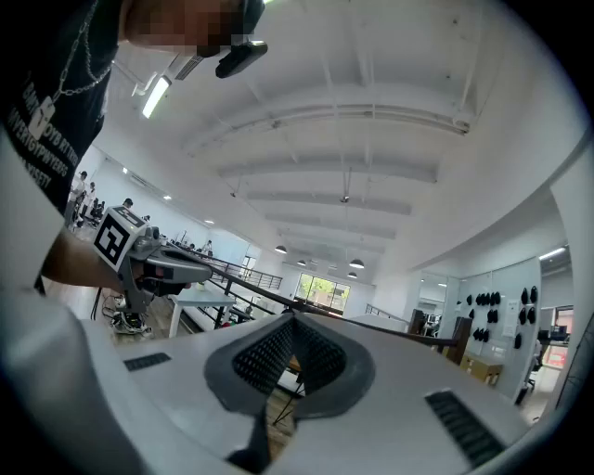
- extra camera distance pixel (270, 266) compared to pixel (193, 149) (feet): 11
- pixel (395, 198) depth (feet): 10
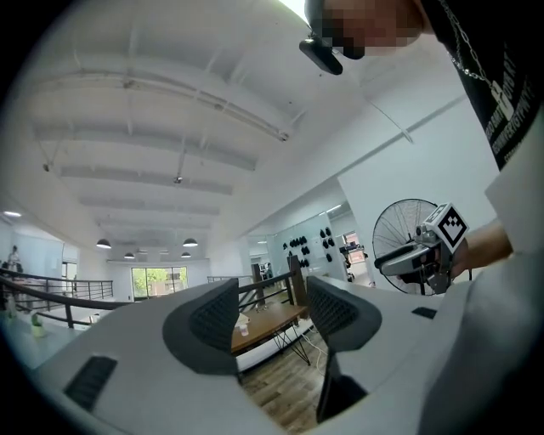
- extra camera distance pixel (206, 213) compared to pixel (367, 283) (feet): 6
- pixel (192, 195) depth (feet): 12
